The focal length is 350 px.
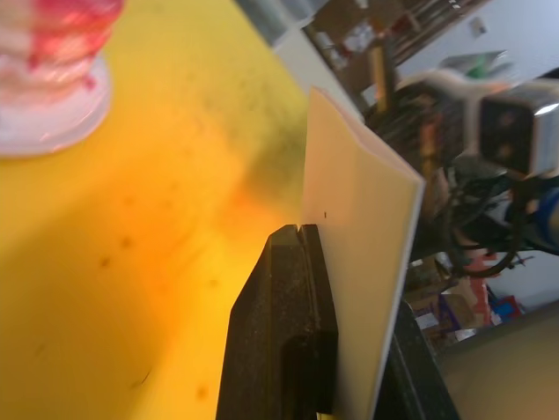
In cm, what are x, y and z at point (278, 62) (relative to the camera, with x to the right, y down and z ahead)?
(-0.2, -18.1, 42.3)

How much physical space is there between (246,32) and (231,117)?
0.524ft

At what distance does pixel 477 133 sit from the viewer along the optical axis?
0.676 ft

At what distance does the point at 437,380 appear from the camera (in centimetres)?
5.6

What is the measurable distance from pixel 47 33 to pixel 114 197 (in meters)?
0.077

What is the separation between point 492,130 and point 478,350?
0.149 m

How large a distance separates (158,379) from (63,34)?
147 mm

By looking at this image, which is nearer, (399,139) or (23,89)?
(23,89)

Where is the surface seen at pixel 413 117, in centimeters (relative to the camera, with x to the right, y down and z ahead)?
(8.4, -5.8, 21.9)

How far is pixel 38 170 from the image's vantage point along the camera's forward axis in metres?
0.155

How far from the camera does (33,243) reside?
13.9 cm

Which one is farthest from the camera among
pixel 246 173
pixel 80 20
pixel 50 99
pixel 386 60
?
pixel 246 173

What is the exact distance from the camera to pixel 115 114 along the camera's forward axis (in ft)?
0.658

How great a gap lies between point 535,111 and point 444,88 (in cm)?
6.1

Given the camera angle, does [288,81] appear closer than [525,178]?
No

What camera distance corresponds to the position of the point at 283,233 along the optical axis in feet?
0.277

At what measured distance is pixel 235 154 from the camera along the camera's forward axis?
0.271 metres

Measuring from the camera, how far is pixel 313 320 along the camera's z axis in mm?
60

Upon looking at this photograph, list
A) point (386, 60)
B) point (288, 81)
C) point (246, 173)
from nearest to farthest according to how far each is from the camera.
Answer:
point (386, 60)
point (246, 173)
point (288, 81)

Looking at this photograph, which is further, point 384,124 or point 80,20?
point 384,124

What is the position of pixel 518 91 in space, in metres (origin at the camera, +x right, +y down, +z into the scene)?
(0.125, -0.062, 0.180)

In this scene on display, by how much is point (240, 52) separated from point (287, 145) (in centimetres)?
11.1

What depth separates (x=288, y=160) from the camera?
0.330m
